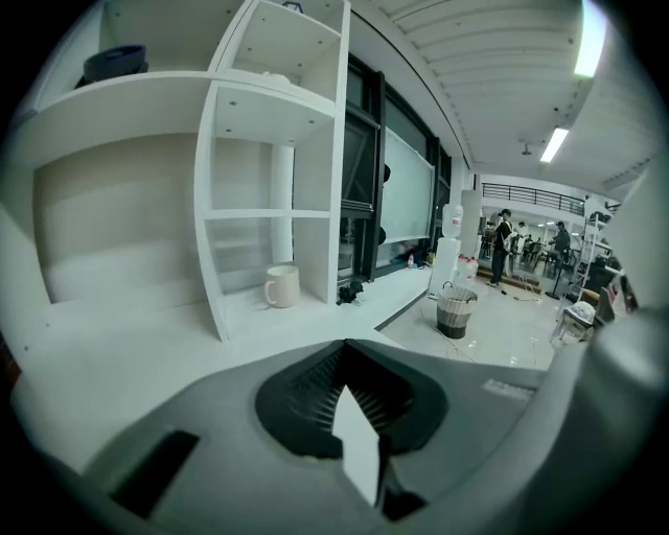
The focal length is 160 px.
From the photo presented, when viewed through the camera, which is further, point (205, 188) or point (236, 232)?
point (236, 232)

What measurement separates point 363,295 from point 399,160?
5.309 ft

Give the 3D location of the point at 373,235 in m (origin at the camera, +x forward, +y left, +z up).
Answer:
(1.429, -0.333, 0.277)

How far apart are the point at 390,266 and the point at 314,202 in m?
1.67

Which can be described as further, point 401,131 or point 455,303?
point 401,131

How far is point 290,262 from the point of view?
1.880ft

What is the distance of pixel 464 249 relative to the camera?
2.80 m

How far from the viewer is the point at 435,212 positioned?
238.7 centimetres

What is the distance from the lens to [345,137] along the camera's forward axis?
111.2 cm

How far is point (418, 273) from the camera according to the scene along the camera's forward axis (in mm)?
1965

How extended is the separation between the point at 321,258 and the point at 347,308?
773 millimetres

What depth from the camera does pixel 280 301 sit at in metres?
0.39

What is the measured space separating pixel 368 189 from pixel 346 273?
84.3 cm

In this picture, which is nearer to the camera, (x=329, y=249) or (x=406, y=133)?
(x=329, y=249)

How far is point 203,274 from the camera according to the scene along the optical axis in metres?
0.23

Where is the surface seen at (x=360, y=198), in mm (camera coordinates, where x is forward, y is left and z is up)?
(1391, -207, 627)

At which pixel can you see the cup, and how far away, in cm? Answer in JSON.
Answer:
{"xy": [282, 284], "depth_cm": 37.3}

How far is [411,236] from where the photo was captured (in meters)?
2.12
